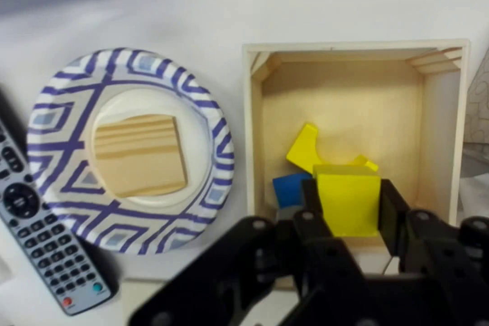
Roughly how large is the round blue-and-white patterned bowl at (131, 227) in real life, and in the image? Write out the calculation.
Actual size ~ 14.5 cm
Opposite edges: (56, 73), (204, 229)
Size in pixels = sqrt((204 - 56)**2 + (229 - 73)**2) = 215 px
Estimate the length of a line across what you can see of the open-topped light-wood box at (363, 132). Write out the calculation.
Actual size ~ 13.1 cm
Opposite edges: (246, 132), (462, 132)
Size in pixels = 462 - 246 = 216 px
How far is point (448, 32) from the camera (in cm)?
24.4
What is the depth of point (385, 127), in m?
0.257
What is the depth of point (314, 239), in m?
0.107
